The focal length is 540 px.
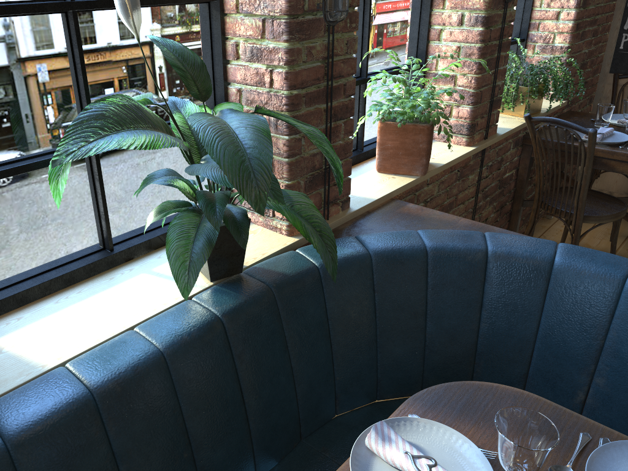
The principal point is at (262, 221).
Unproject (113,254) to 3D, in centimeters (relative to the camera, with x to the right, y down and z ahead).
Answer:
(-41, 9, 149)

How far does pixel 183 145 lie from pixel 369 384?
3.05 ft

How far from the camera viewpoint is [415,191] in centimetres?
217

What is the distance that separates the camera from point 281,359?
1.40 metres

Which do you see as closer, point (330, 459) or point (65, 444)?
point (65, 444)

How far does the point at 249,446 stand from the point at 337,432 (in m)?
0.31

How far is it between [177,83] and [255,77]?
0.22m

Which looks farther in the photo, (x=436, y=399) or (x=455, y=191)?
(x=455, y=191)

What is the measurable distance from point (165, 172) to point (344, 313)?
65 cm

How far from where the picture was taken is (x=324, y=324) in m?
1.50

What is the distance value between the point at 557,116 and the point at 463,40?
1.34m

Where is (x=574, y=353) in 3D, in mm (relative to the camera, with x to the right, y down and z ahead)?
(849, 358, 1468)

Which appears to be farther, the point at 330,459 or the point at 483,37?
the point at 483,37

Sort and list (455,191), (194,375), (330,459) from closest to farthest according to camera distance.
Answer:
(194,375) < (330,459) < (455,191)

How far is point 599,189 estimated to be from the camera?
3940 mm

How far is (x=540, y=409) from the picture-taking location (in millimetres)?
1191

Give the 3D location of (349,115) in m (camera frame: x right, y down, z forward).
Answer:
(0.27, -0.33, 1.69)

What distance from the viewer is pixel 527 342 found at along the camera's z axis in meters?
1.54

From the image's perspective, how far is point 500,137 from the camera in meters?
2.60

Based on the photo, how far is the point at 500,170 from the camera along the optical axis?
9.20 feet

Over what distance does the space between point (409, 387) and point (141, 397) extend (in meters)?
0.89

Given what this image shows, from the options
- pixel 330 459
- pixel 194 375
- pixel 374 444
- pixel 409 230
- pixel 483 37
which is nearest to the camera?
pixel 374 444

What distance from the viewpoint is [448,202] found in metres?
2.44
